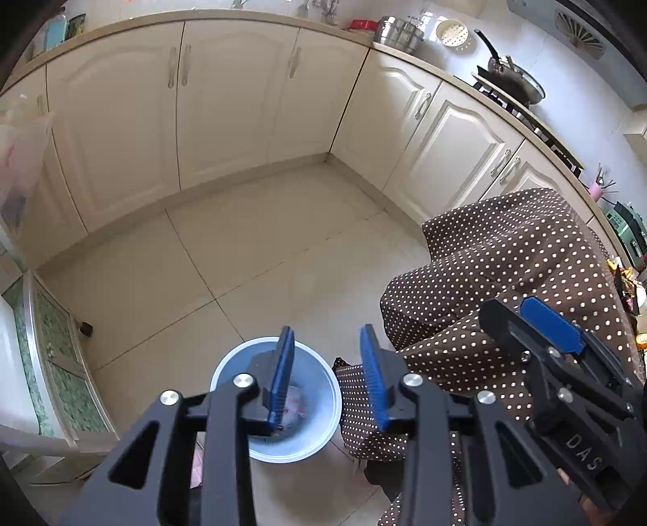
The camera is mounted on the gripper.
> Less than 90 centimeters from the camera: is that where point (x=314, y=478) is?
Yes.
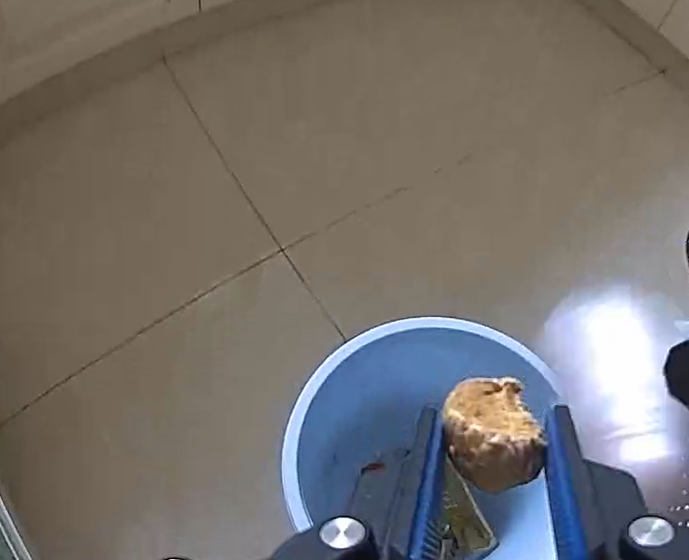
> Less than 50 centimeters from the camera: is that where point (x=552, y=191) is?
No.
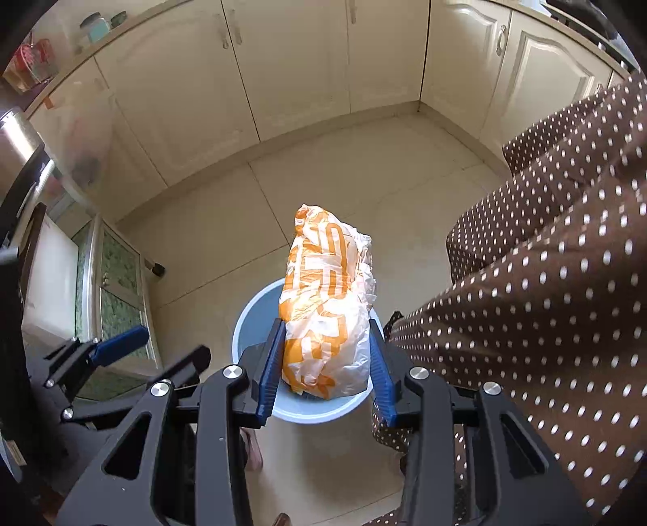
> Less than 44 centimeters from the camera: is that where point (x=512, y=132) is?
No.
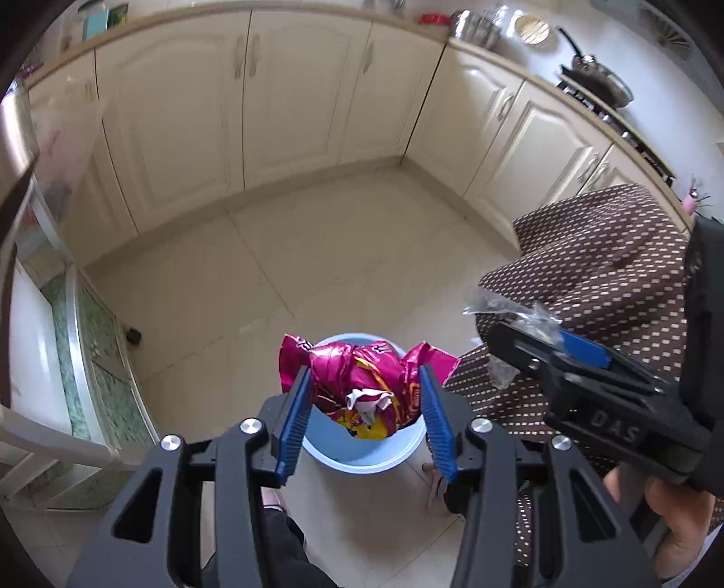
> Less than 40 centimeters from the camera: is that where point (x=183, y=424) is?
No.
